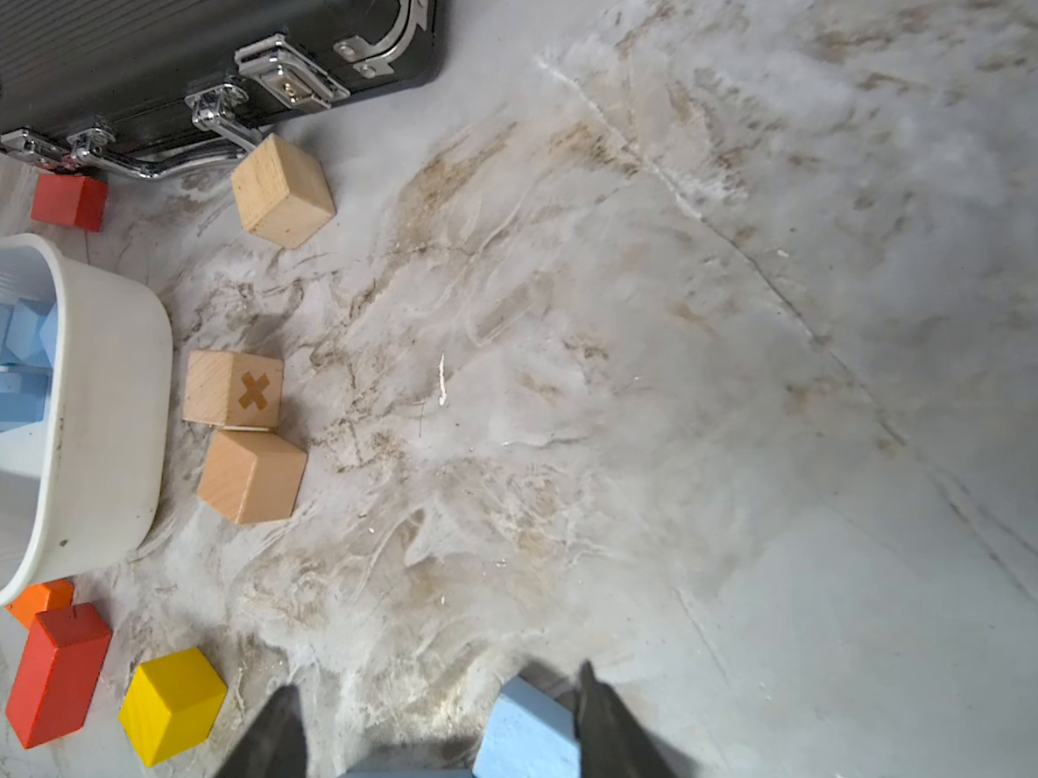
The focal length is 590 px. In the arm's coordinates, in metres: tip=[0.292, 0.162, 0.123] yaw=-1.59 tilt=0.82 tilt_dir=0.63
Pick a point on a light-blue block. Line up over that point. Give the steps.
Light-blue block: at (528, 750)
Spot straight below the gripper: (632, 602)
Error right in the image: about -0.029 m
Error up in the image: about -0.043 m
Image right, in the arm's axes = (cos(yaw), sin(yaw)) = (cos(-1.59), sin(-1.59)) = (-0.019, -1.000)
Image up, in the arm's axes = (-sin(yaw), cos(yaw)) = (1.000, -0.019)
Move = error right * image right + error up * image up = -0.029 * (-0.019, -1.000) + (-0.043) * (1.000, -0.019) = (-0.042, 0.030) m
New position = tip + move = (0.292, 0.162) + (-0.042, 0.030) = (0.250, 0.192) m
Distance to move = sqrt((-0.042)^2 + 0.030^2) = 0.052 m
Lined up before moving (within 0.02 m)? 0.052 >= 0.02, so no
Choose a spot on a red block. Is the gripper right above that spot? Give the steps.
Red block: at (61, 662)
Spot straight below the gripper: (632, 602)
Error right in the image: about -0.288 m
Error up in the image: about -0.056 m
Image right, in the arm's axes = (cos(yaw), sin(yaw)) = (cos(-1.59), sin(-1.59)) = (-0.019, -1.000)
Image up, in the arm's axes = (-sin(yaw), cos(yaw)) = (1.000, -0.019)
Move = error right * image right + error up * image up = -0.288 * (-0.019, -1.000) + (-0.056) * (1.000, -0.019) = (-0.051, 0.289) m
New position = tip + move = (0.292, 0.162) + (-0.051, 0.289) = (0.241, 0.451) m
Distance to move = sqrt((-0.051)^2 + 0.289^2) = 0.293 m
Lined up (within 0.02 m)? 0.293 >= 0.02, so no
